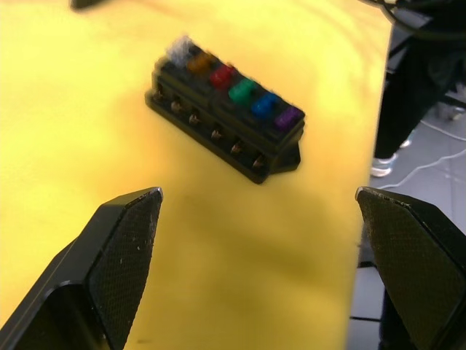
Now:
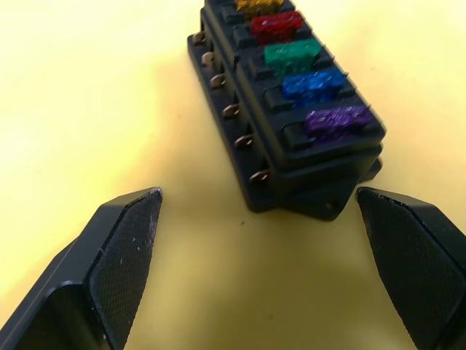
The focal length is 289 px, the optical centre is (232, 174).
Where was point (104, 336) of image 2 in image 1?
on the gripper
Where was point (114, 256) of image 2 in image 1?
on the gripper
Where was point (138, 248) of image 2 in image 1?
on the gripper
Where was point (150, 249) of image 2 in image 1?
on the gripper
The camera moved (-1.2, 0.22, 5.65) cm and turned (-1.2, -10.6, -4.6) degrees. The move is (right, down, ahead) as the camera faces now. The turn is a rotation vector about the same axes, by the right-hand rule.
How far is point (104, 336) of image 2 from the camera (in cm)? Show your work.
Match in image 1: it moves with the camera, so can't triangulate
Depth ~ 6.1 cm
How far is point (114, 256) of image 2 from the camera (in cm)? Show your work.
Match in image 1: it moves with the camera, so can't triangulate
Depth ~ 6.5 cm
